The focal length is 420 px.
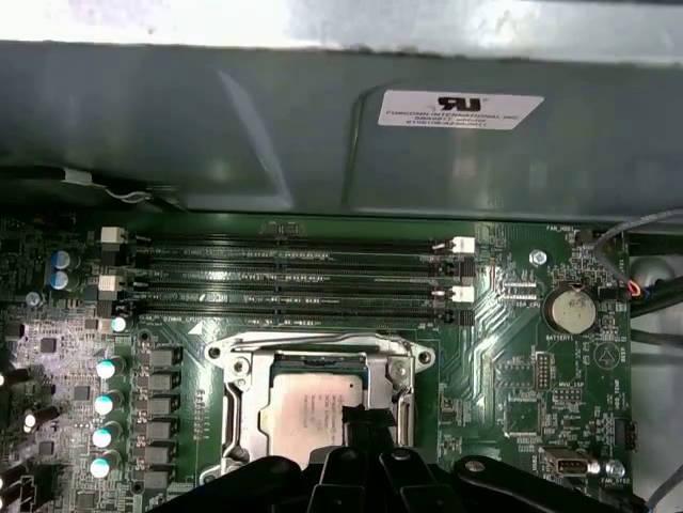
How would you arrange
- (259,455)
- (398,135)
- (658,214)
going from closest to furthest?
(398,135) < (658,214) < (259,455)

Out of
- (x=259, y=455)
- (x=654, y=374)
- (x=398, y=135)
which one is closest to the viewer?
(x=398, y=135)

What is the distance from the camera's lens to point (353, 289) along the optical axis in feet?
0.62

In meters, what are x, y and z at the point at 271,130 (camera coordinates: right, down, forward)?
(-0.017, -0.031, 0.099)

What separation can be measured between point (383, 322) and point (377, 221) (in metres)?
0.04

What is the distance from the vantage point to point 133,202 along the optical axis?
17.7 cm

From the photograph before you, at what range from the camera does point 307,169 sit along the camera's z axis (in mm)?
129

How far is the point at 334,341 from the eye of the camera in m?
0.19

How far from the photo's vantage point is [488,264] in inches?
7.65

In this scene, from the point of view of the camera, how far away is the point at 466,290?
175mm

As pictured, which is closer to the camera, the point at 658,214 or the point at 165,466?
the point at 658,214

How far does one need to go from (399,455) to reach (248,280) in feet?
0.35

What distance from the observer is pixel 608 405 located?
0.19m

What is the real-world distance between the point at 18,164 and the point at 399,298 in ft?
0.49

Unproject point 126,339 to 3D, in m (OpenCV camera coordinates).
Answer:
(-0.097, 0.035, 0.188)

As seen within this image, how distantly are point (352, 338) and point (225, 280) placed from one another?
63 mm

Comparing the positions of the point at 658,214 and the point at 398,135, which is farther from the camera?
the point at 658,214

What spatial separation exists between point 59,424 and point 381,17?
215 millimetres

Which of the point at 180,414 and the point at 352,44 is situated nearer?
the point at 352,44

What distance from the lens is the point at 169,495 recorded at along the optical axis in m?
0.18

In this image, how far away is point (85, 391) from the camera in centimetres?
18.6

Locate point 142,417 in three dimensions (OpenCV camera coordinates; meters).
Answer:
(-0.088, 0.069, 0.186)

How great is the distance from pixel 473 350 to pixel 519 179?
0.289 feet
